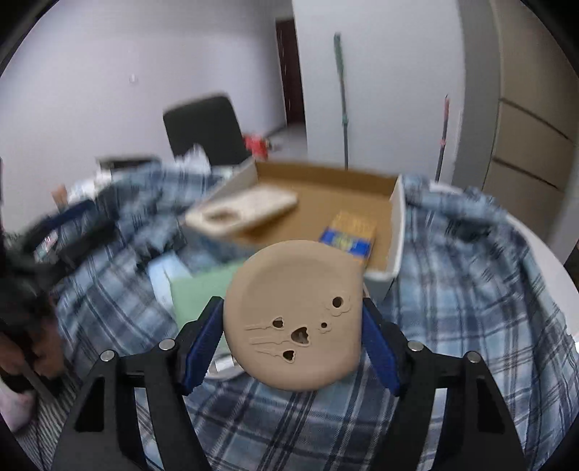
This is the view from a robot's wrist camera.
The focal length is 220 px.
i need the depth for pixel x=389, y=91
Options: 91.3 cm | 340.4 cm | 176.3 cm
91.3 cm
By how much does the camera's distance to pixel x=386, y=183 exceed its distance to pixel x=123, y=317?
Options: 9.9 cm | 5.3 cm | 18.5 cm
9.9 cm
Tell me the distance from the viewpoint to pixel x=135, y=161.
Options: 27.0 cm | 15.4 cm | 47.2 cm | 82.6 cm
47.2 cm
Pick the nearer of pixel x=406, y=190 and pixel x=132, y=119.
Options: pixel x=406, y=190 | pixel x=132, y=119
pixel x=406, y=190
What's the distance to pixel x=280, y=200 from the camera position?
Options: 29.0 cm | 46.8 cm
29.0 cm
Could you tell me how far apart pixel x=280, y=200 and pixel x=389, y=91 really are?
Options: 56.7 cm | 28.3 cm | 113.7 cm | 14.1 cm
113.7 cm
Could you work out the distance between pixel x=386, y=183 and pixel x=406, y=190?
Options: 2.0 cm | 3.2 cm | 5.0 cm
3.2 cm
